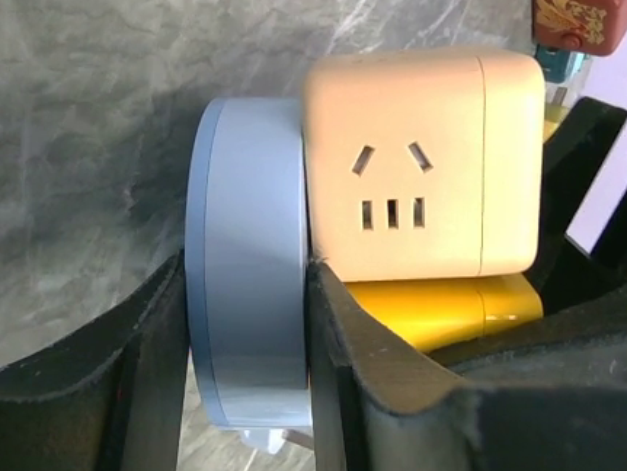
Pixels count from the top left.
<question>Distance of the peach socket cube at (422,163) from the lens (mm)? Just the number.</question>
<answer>137</answer>
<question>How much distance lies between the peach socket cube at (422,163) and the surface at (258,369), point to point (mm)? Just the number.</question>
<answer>63</answer>
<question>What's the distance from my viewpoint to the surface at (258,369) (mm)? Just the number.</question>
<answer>139</answer>
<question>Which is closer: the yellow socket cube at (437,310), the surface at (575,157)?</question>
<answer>yellow socket cube at (437,310)</answer>
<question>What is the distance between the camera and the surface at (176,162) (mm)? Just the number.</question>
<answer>188</answer>
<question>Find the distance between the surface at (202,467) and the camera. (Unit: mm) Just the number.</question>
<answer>286</answer>
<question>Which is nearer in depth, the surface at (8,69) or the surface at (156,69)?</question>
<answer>surface at (8,69)</answer>
